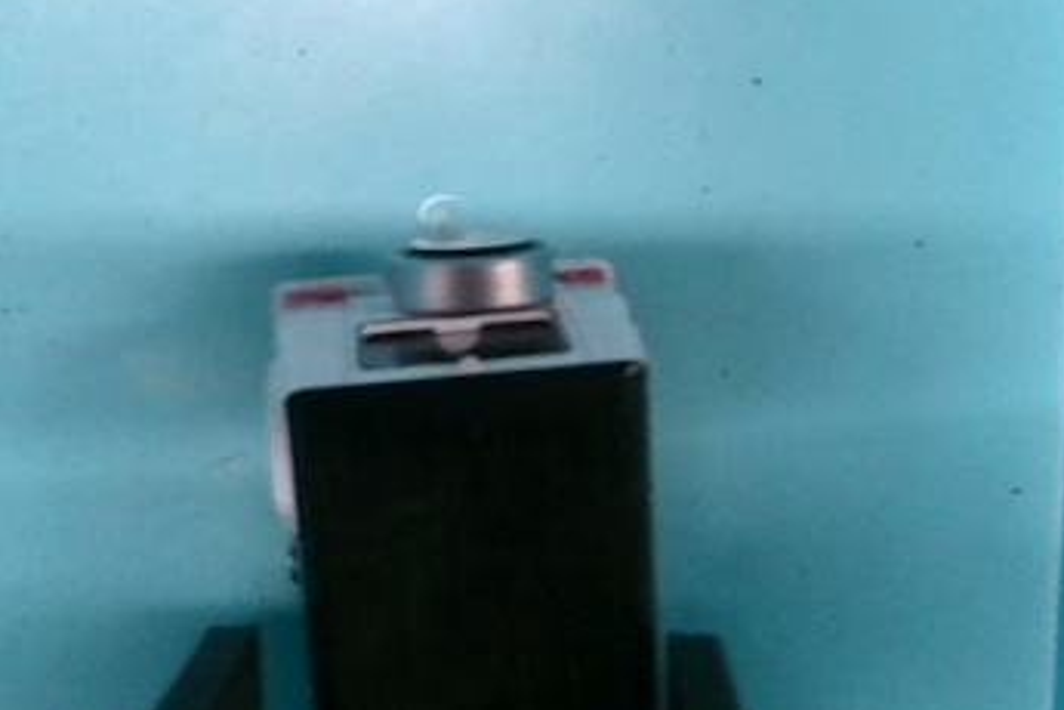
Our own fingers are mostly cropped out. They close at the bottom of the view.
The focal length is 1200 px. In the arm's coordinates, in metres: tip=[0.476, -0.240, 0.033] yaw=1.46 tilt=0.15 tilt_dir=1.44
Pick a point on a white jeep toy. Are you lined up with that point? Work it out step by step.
White jeep toy: at (470, 600)
Going straight down, the gripper lands at: (468, 698)
Error right in the picture ~ 0.000 m
Error up in the picture ~ 0.021 m
Picture right, in the arm's axes = (cos(yaw), sin(yaw)) = (cos(1.46), sin(1.46)) = (0.111, 0.994)
Picture up, in the arm's axes = (-sin(yaw), cos(yaw)) = (-0.994, 0.111)
Move = error right * picture right + error up * picture up = 0.000 * (0.111, 0.994) + 0.021 * (-0.994, 0.111) = (-0.021, 0.002) m
Goal = tip + move = (0.476, -0.240) + (-0.021, 0.002) = (0.455, -0.238) m
Distance to move = sqrt((-0.021)**2 + 0.002**2) = 0.021 m
Lined up (within 0.02 m)? 0.021 >= 0.02, so no
